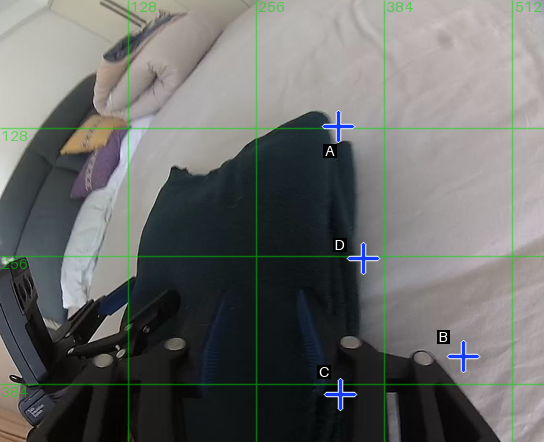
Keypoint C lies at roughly 61mm from the camera.
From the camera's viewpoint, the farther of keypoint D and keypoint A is keypoint A.
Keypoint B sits 73mm from the camera.
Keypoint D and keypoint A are 110mm apart.
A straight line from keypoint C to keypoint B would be 65mm long.
